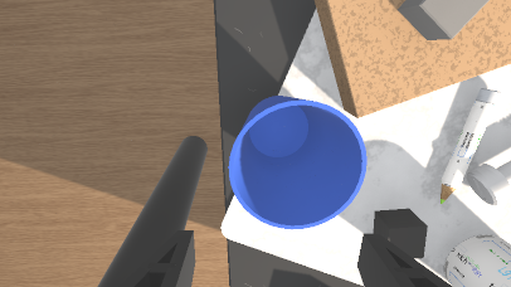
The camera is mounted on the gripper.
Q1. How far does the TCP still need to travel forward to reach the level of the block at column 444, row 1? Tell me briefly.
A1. 0.166 m from the fingertips.

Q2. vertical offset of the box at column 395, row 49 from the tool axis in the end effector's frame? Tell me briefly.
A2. Looks like 0.036 m up.

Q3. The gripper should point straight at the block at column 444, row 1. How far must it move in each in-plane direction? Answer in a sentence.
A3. That's 0.120 m right and 0.069 m up.

